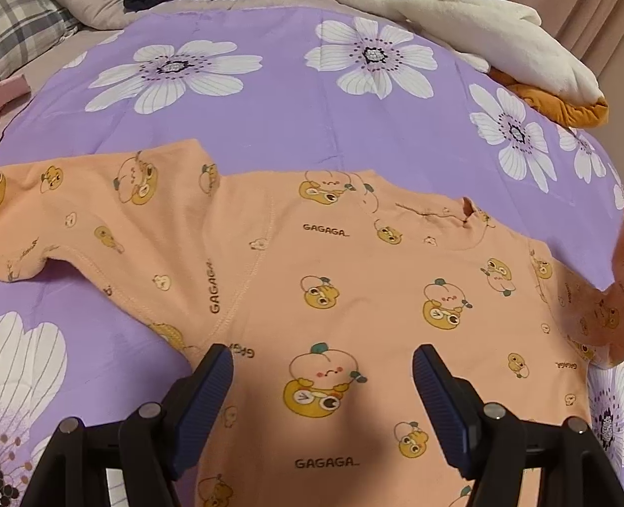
The spot at pixel (577, 254) and the spot at pixel (277, 205): which one is nearer to the camera?
Answer: The spot at pixel (277, 205).
how far past the spot at pixel (100, 202) is the spot at pixel (330, 110), depth-wise
In cm, please.
Answer: 15.4 centimetres.
Is the spot at pixel (418, 233) more than 33 centimetres from where the picture was taken?
Answer: No.
Kindly provide the distance between the spot at pixel (277, 205) and the spot at pixel (313, 446). In cm, please.
Answer: 17.0 centimetres.
